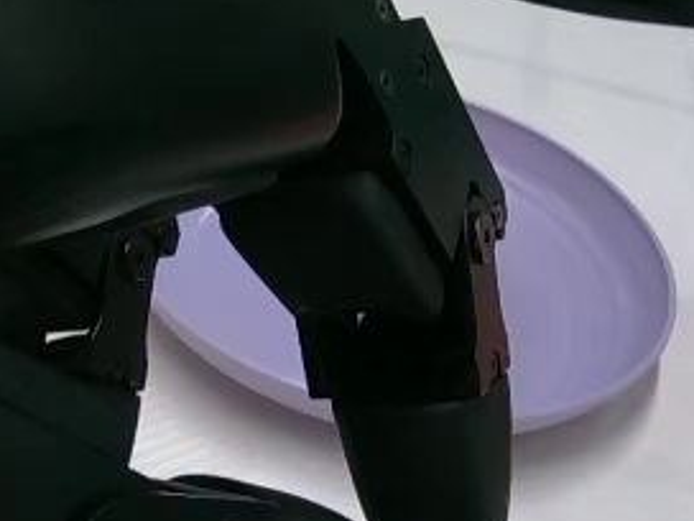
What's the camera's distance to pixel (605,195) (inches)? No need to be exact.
About 15 inches
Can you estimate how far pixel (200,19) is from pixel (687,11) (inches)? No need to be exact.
About 36 inches
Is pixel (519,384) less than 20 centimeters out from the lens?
No
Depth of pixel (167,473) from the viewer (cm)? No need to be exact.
About 27 centimeters
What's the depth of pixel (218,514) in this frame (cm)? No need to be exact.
About 11 centimeters
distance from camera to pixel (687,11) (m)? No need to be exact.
About 0.91 meters
